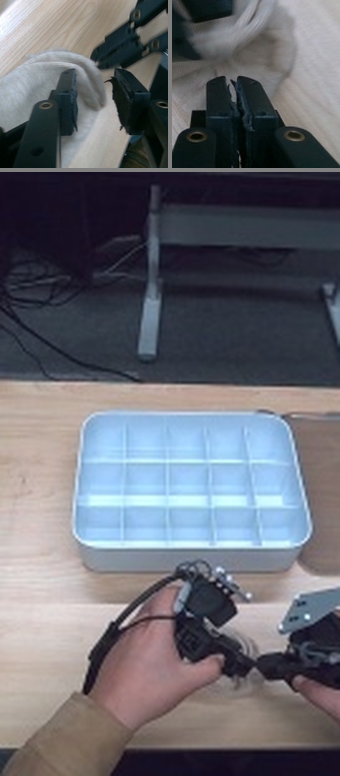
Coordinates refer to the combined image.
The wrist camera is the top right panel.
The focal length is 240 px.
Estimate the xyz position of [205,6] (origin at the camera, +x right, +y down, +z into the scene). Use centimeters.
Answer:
(-1.8, -2.7, 8.3)

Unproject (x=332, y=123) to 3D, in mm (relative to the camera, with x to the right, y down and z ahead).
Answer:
(37, 20, 131)

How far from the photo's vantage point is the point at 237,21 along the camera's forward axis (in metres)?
0.104

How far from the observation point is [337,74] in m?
0.138

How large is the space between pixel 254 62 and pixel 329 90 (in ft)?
0.149

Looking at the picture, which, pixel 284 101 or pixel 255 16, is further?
pixel 284 101

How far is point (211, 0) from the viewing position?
8.3 centimetres

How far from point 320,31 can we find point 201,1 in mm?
82

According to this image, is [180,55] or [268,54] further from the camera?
[268,54]

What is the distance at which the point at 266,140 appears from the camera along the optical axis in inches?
2.51

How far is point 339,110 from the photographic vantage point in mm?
133

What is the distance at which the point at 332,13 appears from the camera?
14.7 centimetres

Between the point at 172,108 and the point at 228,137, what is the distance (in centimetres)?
7.9

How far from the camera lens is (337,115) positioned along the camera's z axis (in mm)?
132

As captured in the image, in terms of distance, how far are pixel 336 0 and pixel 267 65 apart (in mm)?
63

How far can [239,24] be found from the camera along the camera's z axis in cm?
10.4

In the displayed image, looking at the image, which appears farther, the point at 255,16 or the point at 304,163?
the point at 255,16
